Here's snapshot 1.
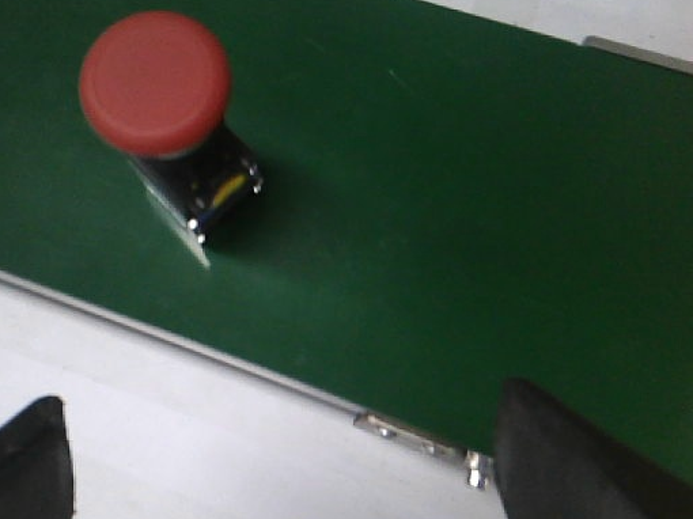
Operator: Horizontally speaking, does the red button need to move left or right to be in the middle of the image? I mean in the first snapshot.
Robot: right
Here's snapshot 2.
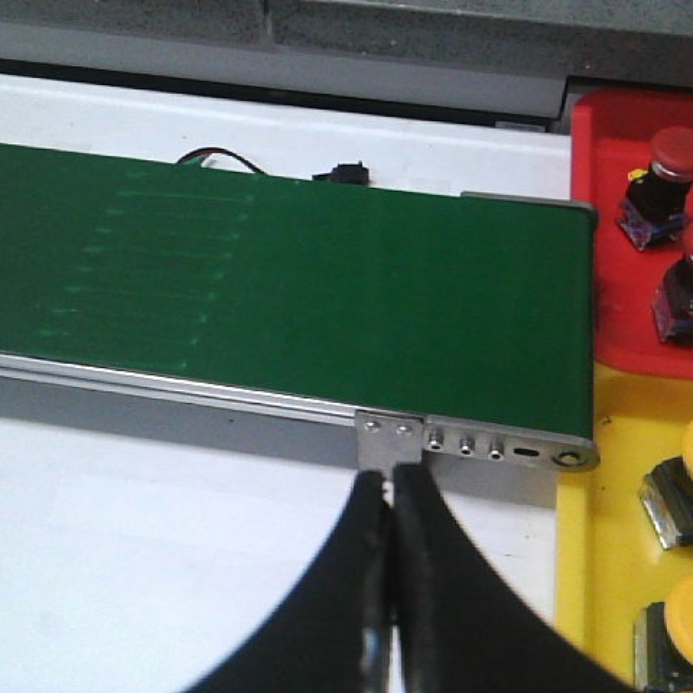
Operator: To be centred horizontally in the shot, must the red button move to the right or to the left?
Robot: left
